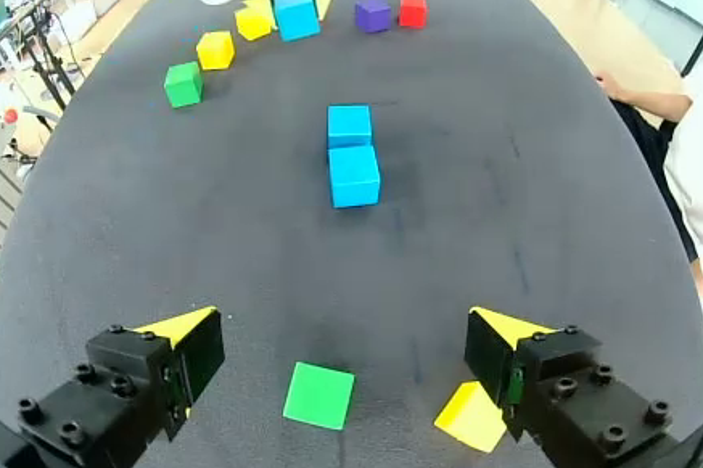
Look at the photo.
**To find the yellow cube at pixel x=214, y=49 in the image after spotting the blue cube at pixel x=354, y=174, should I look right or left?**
left

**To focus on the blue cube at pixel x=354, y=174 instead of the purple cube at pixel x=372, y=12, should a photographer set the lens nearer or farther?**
nearer

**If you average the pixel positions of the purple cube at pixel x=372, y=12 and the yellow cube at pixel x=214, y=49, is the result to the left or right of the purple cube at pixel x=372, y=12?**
left

